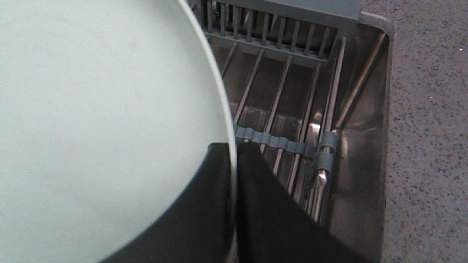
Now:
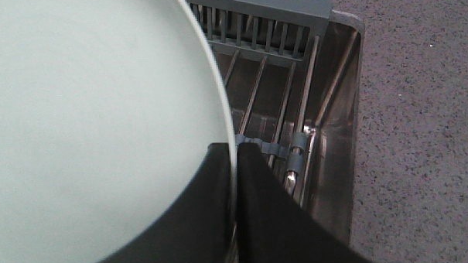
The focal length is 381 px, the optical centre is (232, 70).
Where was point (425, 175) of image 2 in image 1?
[458, 177]
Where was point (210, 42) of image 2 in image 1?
[233, 41]
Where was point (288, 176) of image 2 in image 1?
[319, 174]
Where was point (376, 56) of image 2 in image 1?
[406, 59]
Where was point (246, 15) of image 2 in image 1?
[272, 15]
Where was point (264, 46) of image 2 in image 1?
[289, 46]
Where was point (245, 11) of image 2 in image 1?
[271, 10]
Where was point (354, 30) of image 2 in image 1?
[382, 32]
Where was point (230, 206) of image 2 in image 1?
on the gripper
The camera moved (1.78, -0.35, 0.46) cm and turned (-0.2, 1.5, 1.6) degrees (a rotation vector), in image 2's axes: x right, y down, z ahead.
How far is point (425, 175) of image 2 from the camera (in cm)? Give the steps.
Match in image 1: (458, 177)
Lens distortion: small
Without the rotation = (458, 177) rotated by (0.2, -1.5, -1.6) degrees = (447, 168)
Disparity in x = 447 - 425 = 22 px
Pixels from centre = 447 - 232 = 215 px
Depth = (focal length * move right - pixels from centre * move ahead) / disparity = (381 * 1.78 - 215 * 0.46) / 22 = (678.18 - 98.9) / 22 = 579.28 / 22 = 26.3 cm
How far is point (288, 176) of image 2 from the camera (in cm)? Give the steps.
Match in image 1: (319, 174)
Lens distortion: small
Without the rotation = (319, 174) rotated by (0.2, -1.5, -1.6) degrees = (311, 170)
Disparity in x = 311 - 288 = 23 px
Pixels from centre = 311 - 232 = 79 px
Depth = (focal length * move right - pixels from centre * move ahead) / disparity = (381 * 1.78 - 79 * 0.46) / 23 = (678.18 - 36.34) / 23 = 641.84 / 23 = 27.9 cm
